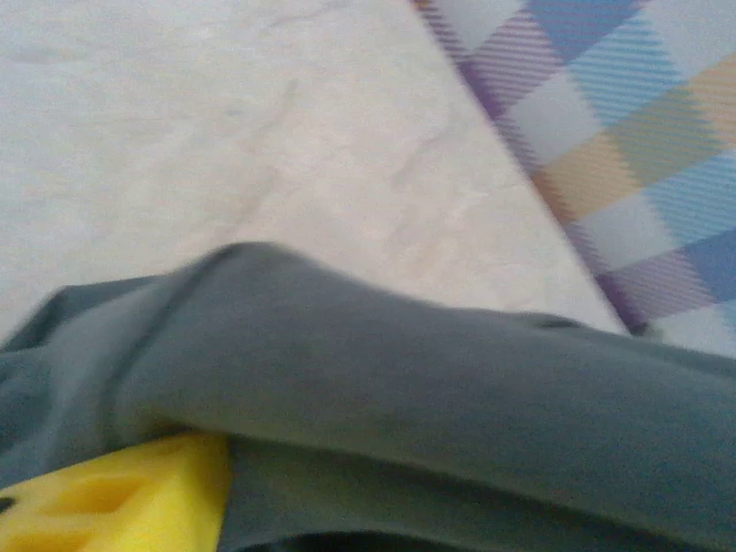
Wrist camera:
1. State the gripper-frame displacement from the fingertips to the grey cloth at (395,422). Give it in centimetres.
right: 0.5 centimetres; up: 2.0 centimetres; back: 1.3 centimetres
